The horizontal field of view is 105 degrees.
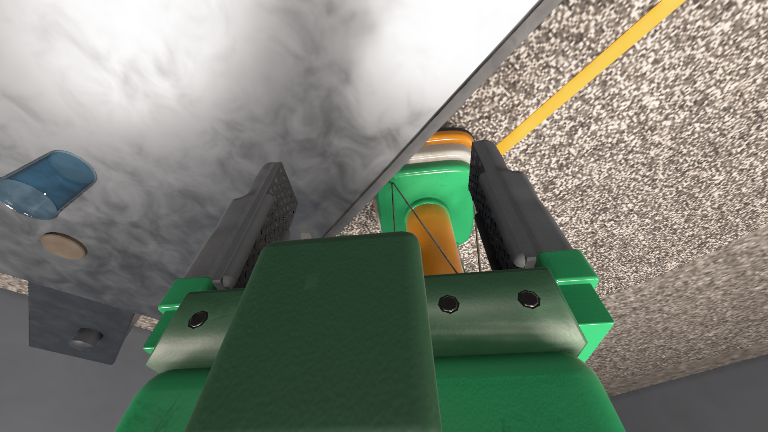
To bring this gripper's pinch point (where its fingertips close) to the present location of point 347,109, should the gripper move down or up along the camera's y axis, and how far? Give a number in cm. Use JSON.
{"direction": "up", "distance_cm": 12.0}

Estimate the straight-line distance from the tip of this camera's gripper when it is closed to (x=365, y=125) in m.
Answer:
0.273

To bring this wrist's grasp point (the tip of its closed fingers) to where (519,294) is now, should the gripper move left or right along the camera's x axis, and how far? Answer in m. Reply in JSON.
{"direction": "right", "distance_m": 0.034}

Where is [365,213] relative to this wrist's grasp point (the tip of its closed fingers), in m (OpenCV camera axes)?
(-0.095, 0.009, 1.411)

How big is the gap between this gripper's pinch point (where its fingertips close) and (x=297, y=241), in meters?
0.103

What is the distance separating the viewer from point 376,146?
0.430 m

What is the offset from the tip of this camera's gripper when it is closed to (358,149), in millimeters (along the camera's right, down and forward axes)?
(-34, -75, 276)

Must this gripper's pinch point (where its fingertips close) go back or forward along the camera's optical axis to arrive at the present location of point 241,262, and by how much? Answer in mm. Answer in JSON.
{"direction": "back", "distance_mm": 54}

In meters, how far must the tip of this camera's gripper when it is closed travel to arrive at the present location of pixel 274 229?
0.059

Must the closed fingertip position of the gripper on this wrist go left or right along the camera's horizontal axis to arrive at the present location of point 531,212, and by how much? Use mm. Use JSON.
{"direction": "right", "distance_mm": 53}

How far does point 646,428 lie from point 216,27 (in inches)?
178.77

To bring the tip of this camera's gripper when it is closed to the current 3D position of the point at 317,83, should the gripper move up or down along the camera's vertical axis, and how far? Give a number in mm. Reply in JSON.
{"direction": "up", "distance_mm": 145}

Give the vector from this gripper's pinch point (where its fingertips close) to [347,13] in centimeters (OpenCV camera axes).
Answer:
(-3.7, -20.0, 16.8)

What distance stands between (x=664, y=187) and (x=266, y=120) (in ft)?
6.074

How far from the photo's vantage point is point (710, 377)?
110.74 inches

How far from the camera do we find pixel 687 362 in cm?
273.7

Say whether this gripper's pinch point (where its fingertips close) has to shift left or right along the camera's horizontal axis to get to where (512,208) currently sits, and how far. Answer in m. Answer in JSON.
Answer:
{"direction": "right", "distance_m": 0.048}

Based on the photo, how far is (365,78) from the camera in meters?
0.369

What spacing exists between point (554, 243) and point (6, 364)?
3112mm

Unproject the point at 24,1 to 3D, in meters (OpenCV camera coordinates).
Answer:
(-0.387, -0.231, 0.319)
